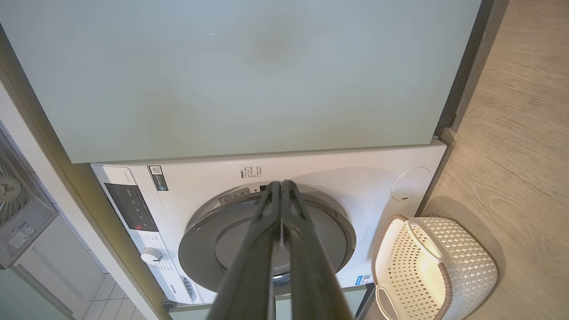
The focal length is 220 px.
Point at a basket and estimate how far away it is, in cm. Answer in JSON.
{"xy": [459, 270], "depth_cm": 39.3}
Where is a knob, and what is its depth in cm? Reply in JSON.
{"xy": [151, 256], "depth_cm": 58.0}
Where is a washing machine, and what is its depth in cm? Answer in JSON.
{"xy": [184, 200], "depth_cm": 49.3}
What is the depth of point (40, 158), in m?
0.38
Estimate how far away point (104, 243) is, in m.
0.50
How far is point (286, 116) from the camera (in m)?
0.42
